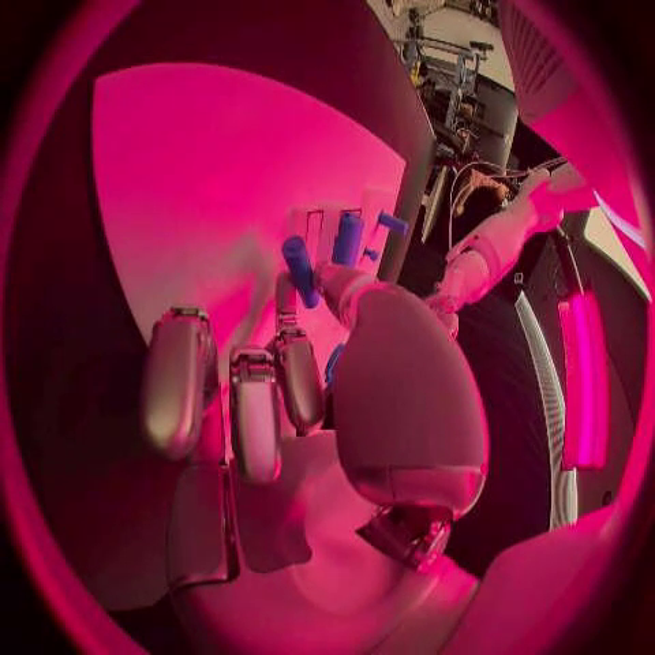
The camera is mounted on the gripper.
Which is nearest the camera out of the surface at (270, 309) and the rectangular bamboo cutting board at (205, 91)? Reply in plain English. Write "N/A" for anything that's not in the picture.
N/A

